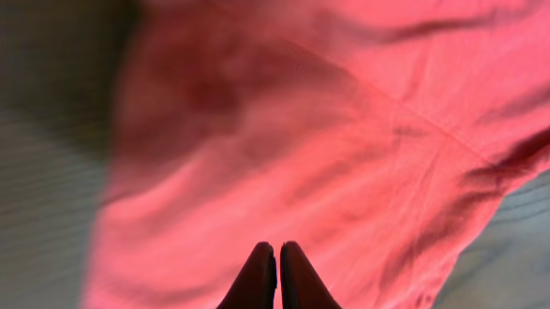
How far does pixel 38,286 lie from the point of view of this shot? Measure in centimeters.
The camera is 13 centimeters from pixel 38,286.
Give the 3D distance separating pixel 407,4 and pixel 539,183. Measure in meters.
0.15 meters
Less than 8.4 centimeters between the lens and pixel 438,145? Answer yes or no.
No.
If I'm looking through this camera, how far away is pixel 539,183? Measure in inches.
The camera is 8 inches from pixel 539,183.
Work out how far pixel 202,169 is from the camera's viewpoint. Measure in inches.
5 inches from the camera.
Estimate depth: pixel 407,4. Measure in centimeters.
The depth is 14 centimeters.
